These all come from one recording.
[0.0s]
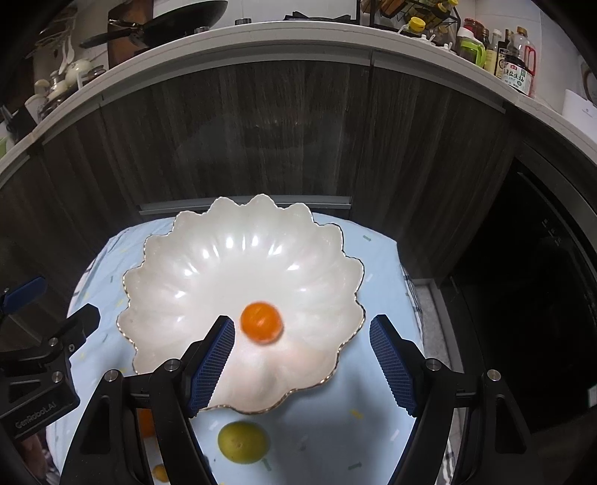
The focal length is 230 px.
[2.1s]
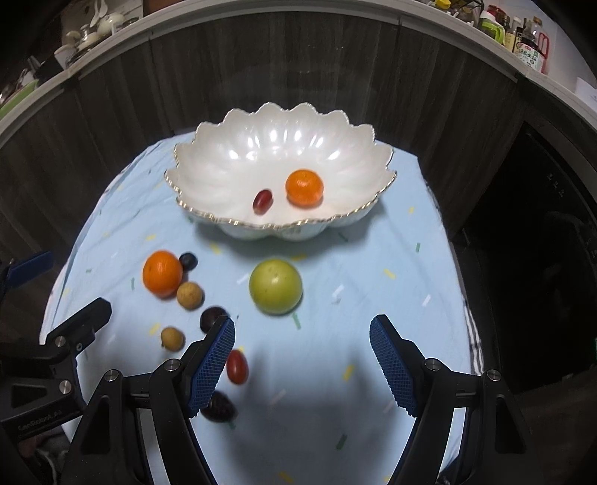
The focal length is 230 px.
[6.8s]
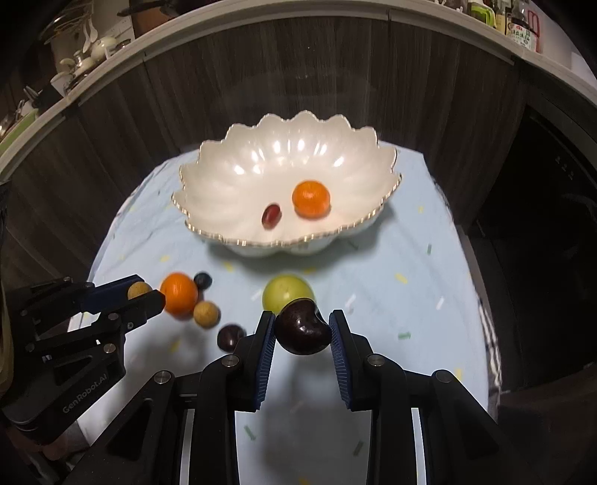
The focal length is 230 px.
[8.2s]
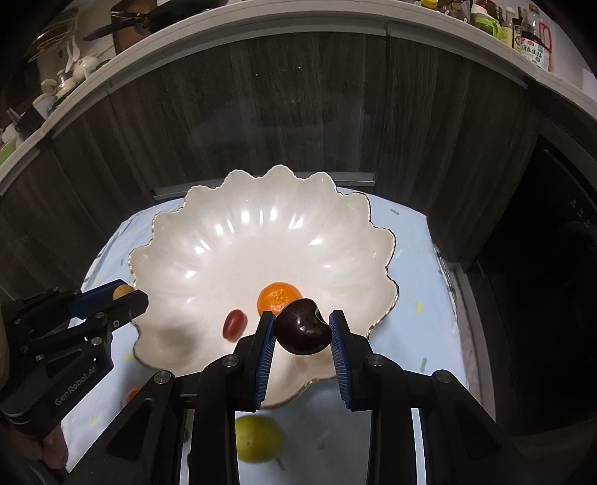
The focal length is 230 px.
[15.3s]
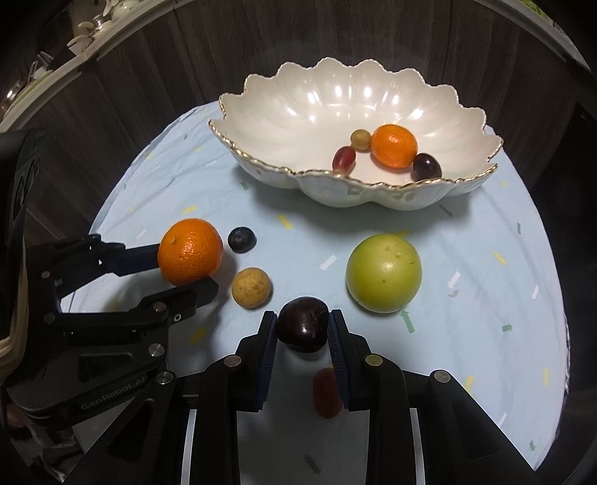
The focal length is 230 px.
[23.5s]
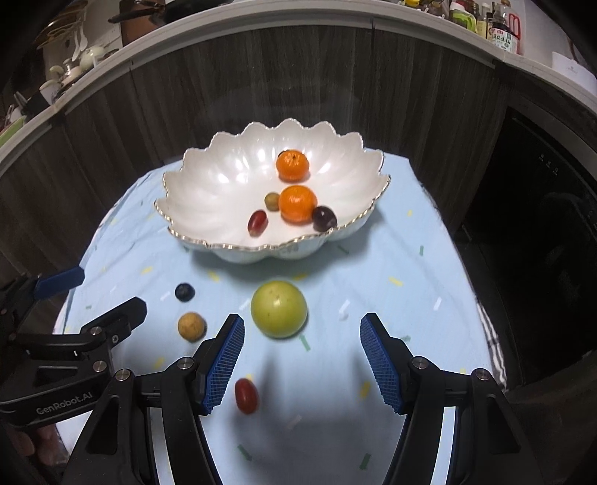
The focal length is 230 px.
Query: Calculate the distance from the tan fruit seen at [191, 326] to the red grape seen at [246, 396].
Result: 7.9 cm
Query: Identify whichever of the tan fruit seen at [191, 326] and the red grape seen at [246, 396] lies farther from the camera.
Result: the tan fruit
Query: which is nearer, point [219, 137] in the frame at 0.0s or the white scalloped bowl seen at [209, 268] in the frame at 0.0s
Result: the white scalloped bowl seen at [209, 268] in the frame at 0.0s
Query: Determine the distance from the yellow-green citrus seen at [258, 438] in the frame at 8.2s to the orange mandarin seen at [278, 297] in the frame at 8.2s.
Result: 12.7 cm
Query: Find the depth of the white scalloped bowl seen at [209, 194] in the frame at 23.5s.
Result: 31.1 cm
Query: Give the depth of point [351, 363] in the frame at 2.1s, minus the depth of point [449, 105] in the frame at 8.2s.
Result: -13.0 cm
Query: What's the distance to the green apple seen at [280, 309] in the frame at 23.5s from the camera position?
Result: 17.2 cm
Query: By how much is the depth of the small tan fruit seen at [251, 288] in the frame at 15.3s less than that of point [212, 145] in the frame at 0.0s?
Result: 27.6 cm
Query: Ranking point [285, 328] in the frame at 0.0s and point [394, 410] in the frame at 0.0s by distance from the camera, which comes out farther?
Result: point [285, 328] in the frame at 0.0s
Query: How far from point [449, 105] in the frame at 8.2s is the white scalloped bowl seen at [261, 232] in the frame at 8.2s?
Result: 43.9 cm
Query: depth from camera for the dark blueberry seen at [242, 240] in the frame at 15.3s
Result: 17.3 cm
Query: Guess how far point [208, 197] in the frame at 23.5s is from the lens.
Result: 30.8 cm
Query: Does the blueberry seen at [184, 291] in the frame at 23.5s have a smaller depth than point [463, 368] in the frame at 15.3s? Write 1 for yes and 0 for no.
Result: 0
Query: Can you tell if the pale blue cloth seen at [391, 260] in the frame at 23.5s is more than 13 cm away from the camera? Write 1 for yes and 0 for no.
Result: 1
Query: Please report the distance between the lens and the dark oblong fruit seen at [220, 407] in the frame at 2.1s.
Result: 14.3 cm
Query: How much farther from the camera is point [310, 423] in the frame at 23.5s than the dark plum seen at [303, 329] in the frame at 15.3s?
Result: 4.0 cm
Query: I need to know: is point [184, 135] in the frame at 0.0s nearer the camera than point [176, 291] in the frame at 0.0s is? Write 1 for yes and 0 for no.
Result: 0
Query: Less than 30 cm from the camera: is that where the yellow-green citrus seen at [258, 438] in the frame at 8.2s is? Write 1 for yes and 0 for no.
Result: 1
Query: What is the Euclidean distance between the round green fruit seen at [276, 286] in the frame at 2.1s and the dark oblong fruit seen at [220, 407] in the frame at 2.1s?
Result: 11.1 cm
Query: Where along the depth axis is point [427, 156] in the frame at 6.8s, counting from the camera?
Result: 54.1 cm
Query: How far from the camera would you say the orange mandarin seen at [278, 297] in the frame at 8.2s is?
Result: 20.8 cm
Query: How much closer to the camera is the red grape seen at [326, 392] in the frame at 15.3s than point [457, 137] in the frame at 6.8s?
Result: 35.2 cm
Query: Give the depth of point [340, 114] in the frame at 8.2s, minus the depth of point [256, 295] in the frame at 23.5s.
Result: 19.0 cm
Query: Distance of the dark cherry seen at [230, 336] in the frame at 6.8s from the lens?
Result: 19.2 cm
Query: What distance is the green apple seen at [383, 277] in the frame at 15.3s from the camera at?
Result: 11.6 cm
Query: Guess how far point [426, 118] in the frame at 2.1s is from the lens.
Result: 44.8 cm
